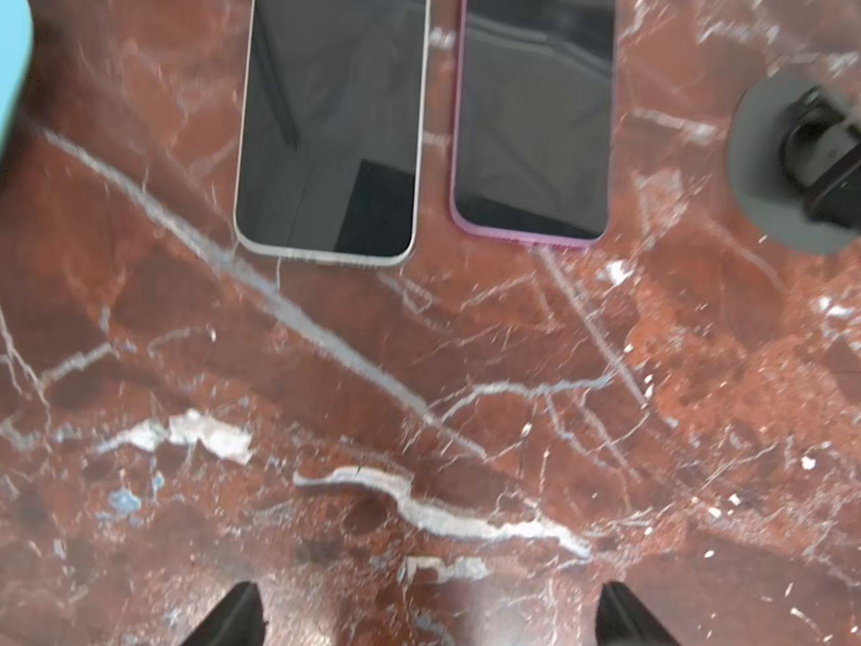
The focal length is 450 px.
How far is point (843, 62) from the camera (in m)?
0.233
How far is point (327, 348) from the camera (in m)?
0.182
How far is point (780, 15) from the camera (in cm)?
23.0
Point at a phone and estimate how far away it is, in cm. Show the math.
Position in the image: (335, 87)
Edge pixels: (245, 99), (422, 112)
Apparent size = √((422 - 245)² + (112 - 99)²) = 177 px
Actual size ≈ 7.1 cm
Depth = focal length × actual size / apparent size = 450 × 7.1 / 177 = 18.1 cm
